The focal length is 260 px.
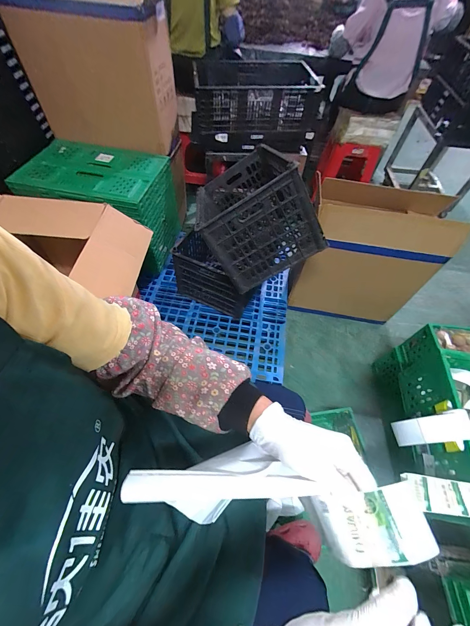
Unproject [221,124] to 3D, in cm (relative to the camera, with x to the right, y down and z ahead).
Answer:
(-6.6, -91.4, 128.4)

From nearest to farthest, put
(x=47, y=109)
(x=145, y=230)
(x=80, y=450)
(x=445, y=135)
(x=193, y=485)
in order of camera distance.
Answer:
(x=80, y=450) < (x=193, y=485) < (x=145, y=230) < (x=47, y=109) < (x=445, y=135)

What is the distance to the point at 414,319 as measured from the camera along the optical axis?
1.601m

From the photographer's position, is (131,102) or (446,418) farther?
(131,102)

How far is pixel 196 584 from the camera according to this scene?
360 millimetres

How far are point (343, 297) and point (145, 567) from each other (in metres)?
1.293

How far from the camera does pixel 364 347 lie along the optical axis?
145.7 centimetres

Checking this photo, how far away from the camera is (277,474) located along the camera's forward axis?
275mm

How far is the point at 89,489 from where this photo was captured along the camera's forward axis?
242 mm

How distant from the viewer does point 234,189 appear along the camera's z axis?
1.329 m

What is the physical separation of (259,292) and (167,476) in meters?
1.199

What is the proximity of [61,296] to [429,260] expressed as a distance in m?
1.302

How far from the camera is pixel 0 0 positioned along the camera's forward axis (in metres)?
1.067

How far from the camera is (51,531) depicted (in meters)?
0.202

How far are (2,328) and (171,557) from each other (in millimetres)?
378

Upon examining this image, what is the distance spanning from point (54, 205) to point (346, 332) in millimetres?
1469

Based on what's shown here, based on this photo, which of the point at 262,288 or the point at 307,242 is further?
the point at 262,288

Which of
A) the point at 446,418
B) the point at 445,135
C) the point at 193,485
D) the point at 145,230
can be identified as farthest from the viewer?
the point at 445,135

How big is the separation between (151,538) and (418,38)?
2.233m

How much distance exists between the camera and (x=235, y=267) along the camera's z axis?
3.110 feet

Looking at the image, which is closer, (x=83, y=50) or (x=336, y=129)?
(x=83, y=50)

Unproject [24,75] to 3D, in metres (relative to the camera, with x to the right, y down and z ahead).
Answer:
(-0.907, -1.022, 1.130)

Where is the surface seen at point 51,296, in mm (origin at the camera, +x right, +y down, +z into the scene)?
(-163, -15, 231)
